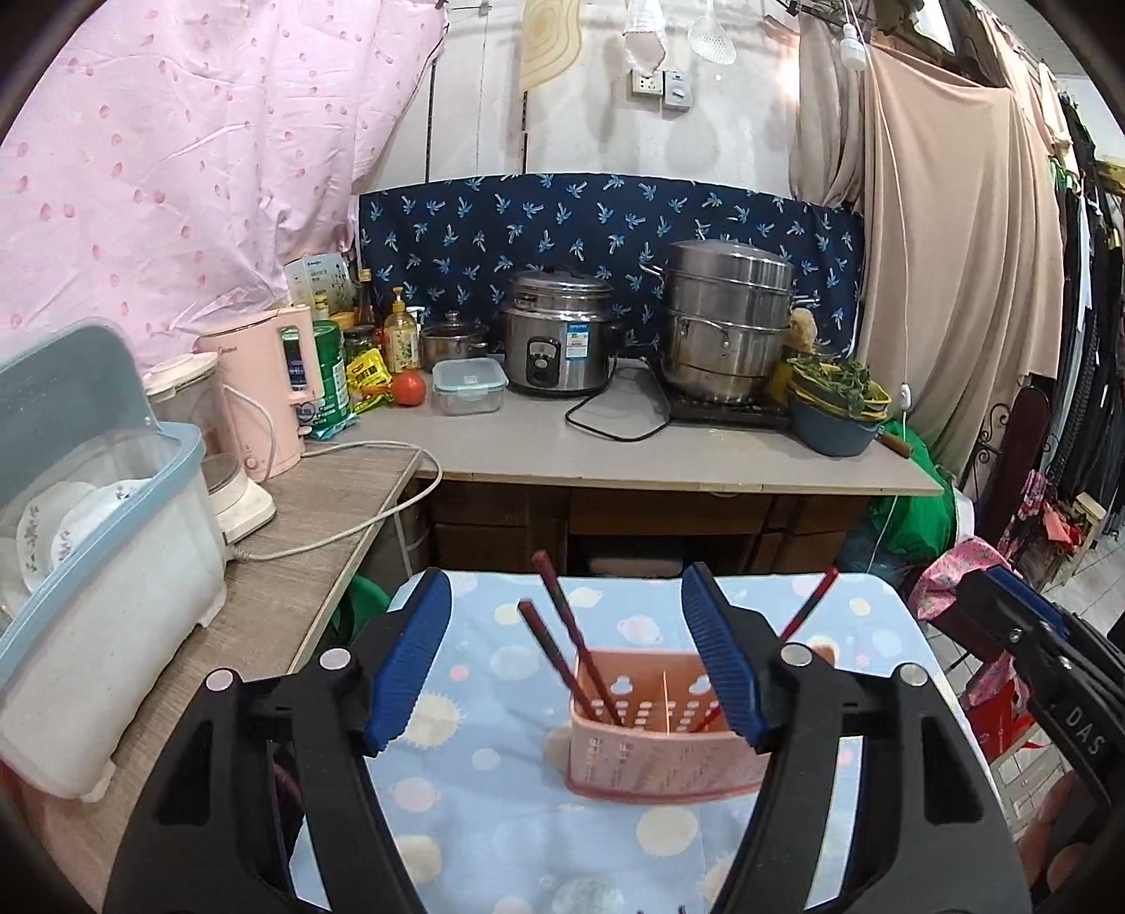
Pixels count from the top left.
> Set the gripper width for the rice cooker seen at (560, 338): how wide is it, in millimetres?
Looks like 233 mm.
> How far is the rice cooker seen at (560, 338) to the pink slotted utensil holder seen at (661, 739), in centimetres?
That's roughly 78.1 cm.
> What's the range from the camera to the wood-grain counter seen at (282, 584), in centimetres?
I'd estimate 38.6 cm.
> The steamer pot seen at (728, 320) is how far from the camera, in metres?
Roughly 0.764 m from the viewpoint.
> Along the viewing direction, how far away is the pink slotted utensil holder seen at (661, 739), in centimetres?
20.8 cm.
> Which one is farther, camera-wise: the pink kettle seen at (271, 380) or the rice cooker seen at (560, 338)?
Probably the rice cooker.
